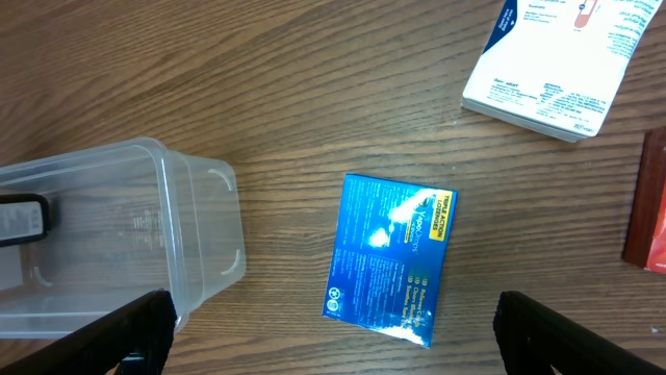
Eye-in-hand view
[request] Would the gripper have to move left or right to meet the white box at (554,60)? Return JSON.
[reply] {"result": "right"}
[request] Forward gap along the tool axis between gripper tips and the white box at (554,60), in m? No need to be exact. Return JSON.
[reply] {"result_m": 0.14}
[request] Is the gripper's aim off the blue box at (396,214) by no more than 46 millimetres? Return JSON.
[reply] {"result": false}
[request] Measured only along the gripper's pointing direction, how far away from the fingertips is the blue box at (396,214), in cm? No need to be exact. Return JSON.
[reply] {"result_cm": 14}
